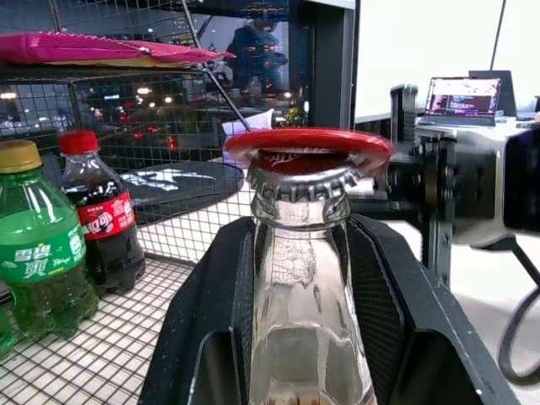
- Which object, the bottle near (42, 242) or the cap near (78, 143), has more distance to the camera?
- The cap.
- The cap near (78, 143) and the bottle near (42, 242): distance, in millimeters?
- 90 millimeters.
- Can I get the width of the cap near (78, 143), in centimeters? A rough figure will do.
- 2 centimeters.
